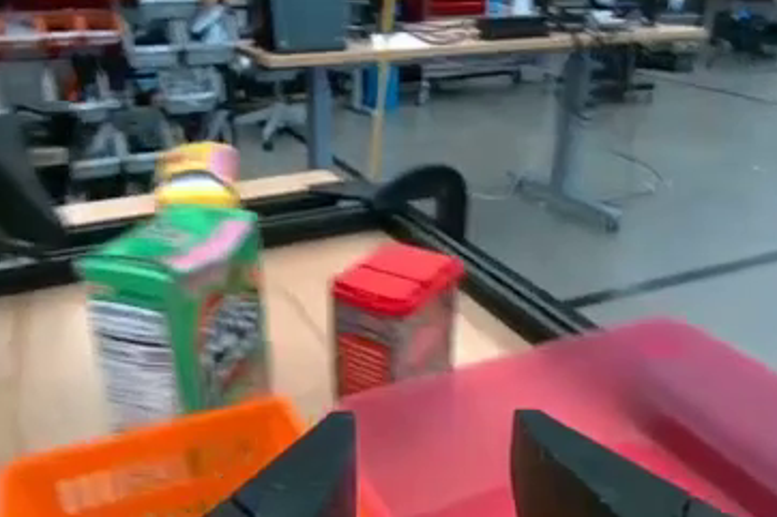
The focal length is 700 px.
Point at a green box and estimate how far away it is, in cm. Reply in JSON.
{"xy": [177, 316], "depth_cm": 26.5}
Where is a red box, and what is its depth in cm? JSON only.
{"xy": [396, 292], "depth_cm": 32.2}
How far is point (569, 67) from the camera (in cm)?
275.5
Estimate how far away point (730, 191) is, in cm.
316.6
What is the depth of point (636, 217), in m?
2.920
